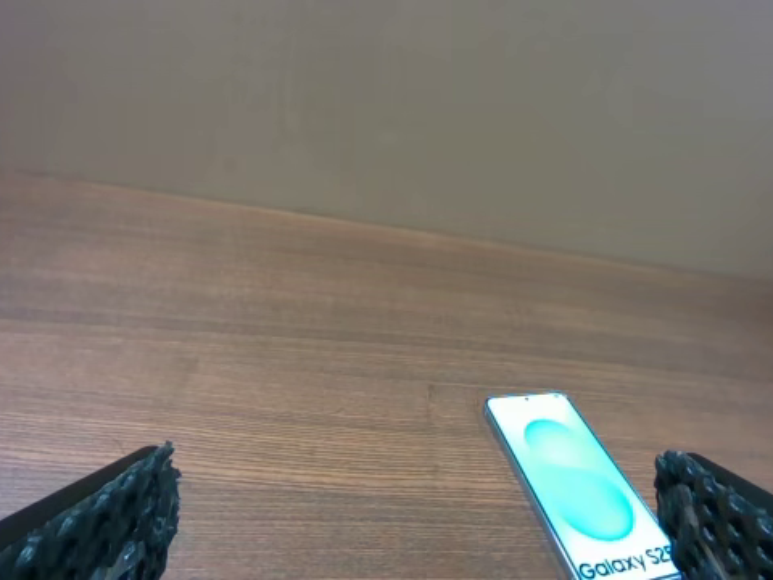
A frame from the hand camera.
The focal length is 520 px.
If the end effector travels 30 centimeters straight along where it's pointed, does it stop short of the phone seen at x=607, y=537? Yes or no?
no
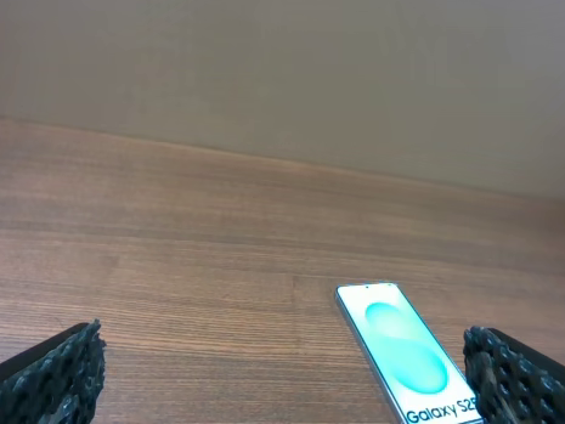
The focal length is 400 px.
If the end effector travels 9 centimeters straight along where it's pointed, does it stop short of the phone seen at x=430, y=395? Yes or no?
yes
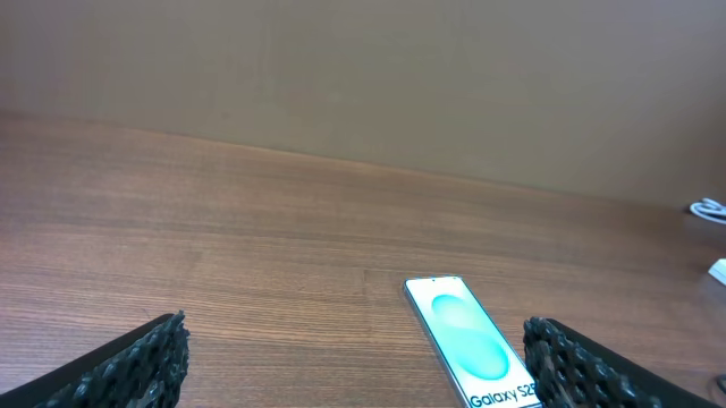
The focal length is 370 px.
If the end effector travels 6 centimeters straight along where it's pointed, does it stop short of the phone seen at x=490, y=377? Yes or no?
yes
